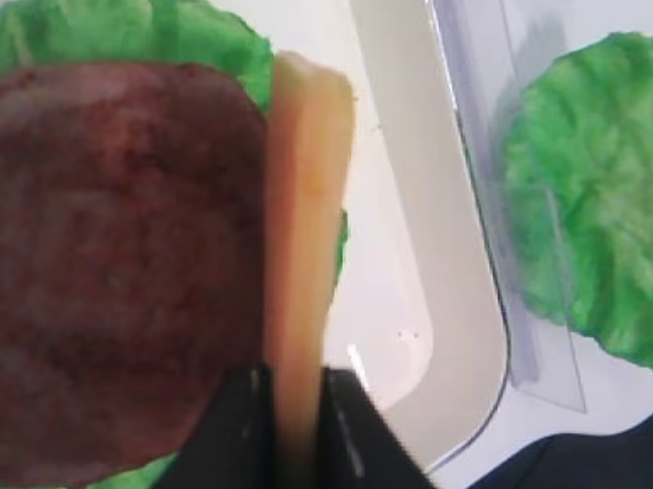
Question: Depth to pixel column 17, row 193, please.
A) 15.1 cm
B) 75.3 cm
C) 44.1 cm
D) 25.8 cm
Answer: A) 15.1 cm

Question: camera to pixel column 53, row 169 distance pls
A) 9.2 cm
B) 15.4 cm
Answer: B) 15.4 cm

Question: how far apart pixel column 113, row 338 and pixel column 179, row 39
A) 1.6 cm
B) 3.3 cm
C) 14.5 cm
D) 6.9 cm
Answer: D) 6.9 cm

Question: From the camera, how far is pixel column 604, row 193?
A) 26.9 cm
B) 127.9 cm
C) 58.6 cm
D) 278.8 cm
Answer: A) 26.9 cm

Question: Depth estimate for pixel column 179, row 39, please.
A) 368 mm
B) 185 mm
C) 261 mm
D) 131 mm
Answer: B) 185 mm

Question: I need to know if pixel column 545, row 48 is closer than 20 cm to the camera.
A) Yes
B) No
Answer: B) No

